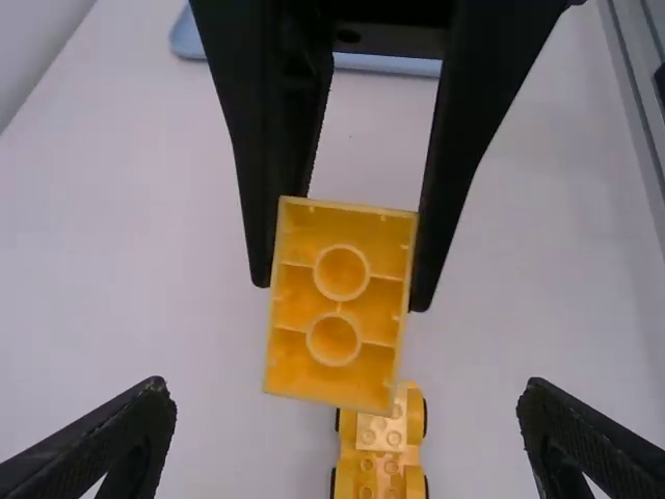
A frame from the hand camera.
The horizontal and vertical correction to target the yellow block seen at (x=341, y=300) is 0 centimeters to the left and 2 centimeters up.
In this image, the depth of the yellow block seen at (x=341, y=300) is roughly 9 centimeters.
